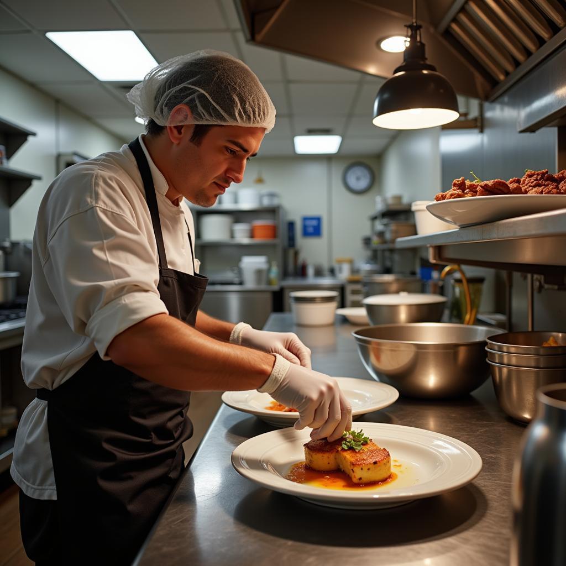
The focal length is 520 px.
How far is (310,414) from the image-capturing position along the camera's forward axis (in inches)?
41.7

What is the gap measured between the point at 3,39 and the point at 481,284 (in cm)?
377

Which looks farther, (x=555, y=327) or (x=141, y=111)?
(x=555, y=327)

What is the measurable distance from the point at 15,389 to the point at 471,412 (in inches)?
138

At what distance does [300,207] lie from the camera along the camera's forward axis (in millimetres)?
7859

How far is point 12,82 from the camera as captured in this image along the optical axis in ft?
15.0

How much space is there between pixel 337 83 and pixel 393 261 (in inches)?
95.0

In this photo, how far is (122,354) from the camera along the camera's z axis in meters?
0.96

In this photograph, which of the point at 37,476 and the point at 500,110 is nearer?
the point at 37,476

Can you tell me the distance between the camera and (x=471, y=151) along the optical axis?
2564 millimetres

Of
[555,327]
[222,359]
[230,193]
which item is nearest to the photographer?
[222,359]

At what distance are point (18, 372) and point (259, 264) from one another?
11.4ft

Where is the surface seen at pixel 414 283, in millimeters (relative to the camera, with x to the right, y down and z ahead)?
(789, 2, 3121)

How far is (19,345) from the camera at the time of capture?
3.63 m

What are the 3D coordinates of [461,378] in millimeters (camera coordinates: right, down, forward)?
(481, 257, 1401)

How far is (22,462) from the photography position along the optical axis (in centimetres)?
124

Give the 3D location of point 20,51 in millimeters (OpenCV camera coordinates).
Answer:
(-2046, -1808, 4051)

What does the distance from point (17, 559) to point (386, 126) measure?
8.23 feet

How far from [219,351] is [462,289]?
6.81 feet

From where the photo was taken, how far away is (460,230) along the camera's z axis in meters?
1.28

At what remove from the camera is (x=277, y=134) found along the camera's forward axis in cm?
652

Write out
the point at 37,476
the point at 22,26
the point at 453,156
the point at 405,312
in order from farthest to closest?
the point at 22,26 → the point at 453,156 → the point at 405,312 → the point at 37,476
